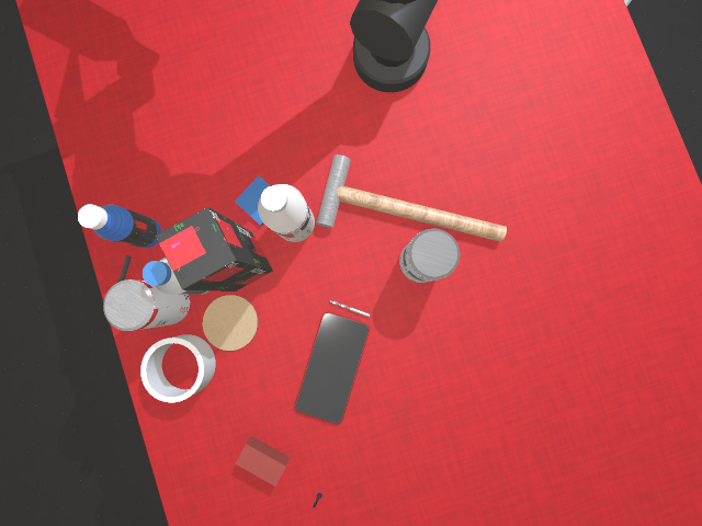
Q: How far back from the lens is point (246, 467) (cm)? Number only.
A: 59.8
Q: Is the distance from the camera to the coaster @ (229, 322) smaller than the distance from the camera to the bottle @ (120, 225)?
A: nope
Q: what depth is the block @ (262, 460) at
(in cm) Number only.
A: 59.8
